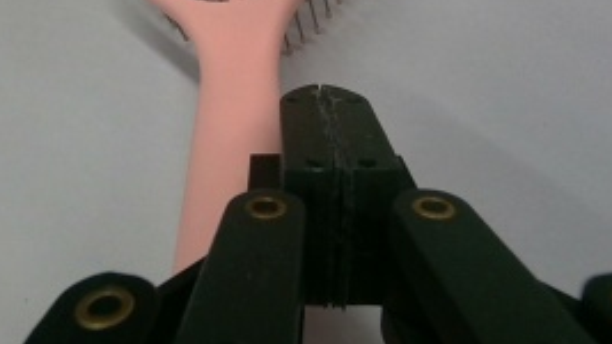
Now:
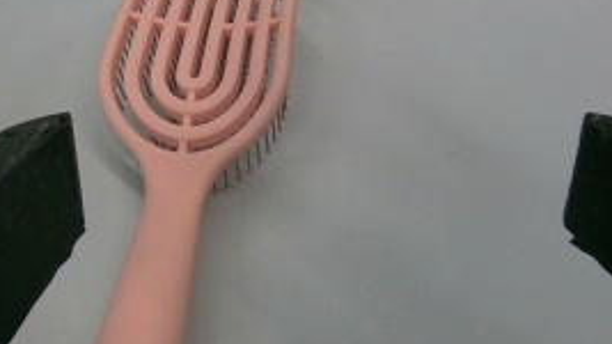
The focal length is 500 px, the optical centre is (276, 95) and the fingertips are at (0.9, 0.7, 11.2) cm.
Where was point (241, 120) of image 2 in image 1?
out of view
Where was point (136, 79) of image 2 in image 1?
out of view
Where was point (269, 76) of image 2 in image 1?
out of view
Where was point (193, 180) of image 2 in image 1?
[257, 29]
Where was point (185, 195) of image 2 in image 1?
[251, 50]
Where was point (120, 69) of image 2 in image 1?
out of view
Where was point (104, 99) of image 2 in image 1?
out of view
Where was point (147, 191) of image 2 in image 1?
[202, 60]
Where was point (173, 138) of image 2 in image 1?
out of view
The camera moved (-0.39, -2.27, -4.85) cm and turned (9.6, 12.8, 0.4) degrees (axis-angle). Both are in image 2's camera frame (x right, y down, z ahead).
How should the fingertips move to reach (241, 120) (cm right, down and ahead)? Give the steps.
Same point in image 1: out of view, so can't triangulate
Estimated depth ≈ 17.9 cm
Right of the camera = (x − centre x) × depth ÷ focal length = (241 − 276) × 17.9 ÷ 500 = -1.3 cm
Down from the camera = (y − centre y) × depth ÷ focal length = (120 − 95) × 17.9 ÷ 500 = 0.9 cm
Offset = (right, down, depth) − fingertips = (-1.3, 0.9, 17.9) − (0.9, 0.7, 11.2) = (-2.2, 0.2, 6.7) cm
Between the fingers? no
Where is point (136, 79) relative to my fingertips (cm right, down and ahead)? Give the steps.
Same point in image 1: out of view, so can't triangulate
Estimated depth ≈ 18.2 cm
Right of the camera = (x − centre x) × depth ÷ focal length = (136 − 276) × 18.2 ÷ 500 = -5.1 cm
Down from the camera = (y − centre y) × depth ÷ focal length = (79 − 95) × 18.2 ÷ 500 = -0.6 cm
Offset = (right, down, depth) − fingertips = (-5.1, -0.6, 18.2) − (0.9, 0.7, 11.2) = (-6.0, -1.3, 7.0) cm
Between the fingers? no
